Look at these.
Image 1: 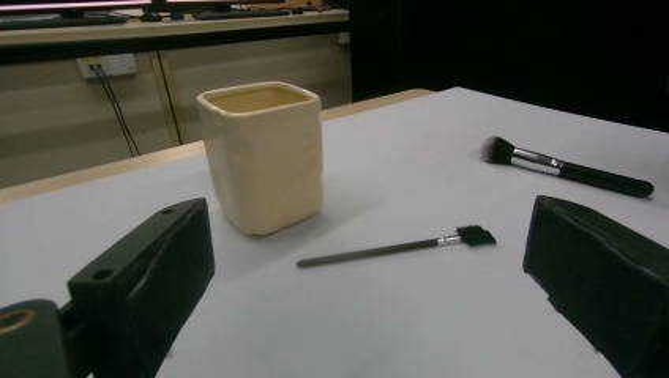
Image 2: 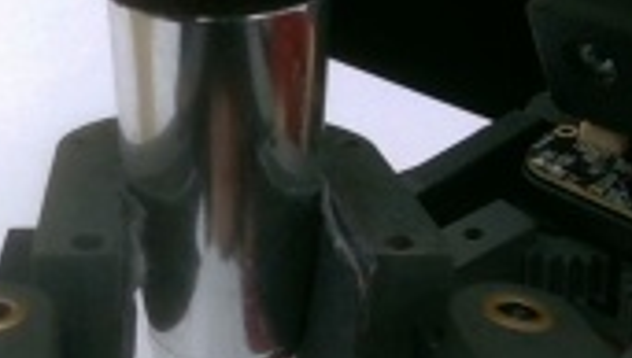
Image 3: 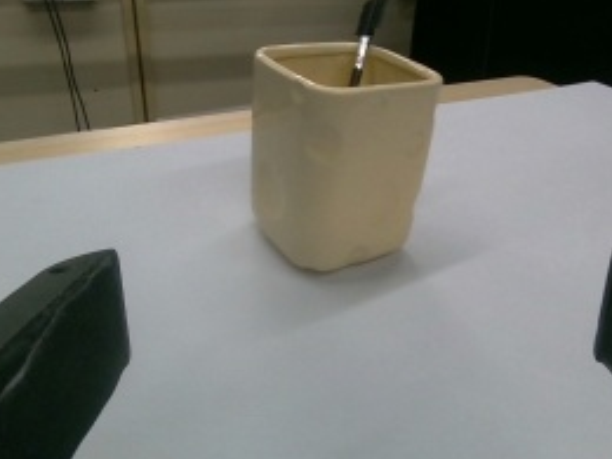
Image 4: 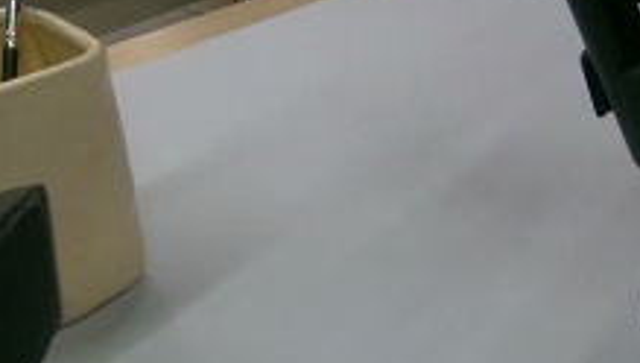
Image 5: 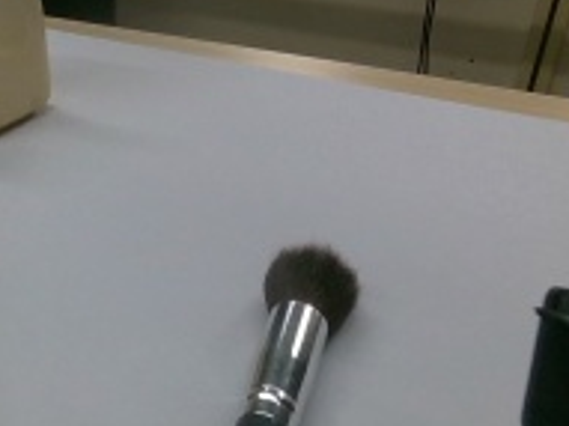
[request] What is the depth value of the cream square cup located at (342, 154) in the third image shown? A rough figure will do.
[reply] about 24 cm
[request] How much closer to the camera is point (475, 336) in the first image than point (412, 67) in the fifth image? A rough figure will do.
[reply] 134 cm
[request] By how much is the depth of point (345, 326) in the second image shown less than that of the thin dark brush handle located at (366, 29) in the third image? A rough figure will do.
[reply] 22 cm
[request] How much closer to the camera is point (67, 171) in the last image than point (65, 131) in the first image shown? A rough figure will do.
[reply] 85 cm
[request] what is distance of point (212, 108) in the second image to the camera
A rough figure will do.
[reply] about 8 cm
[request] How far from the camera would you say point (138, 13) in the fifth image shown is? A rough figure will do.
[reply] about 177 cm
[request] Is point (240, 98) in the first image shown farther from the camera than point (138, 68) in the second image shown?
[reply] yes
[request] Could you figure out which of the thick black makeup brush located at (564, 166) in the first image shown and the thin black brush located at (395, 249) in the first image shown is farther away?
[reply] the thick black makeup brush
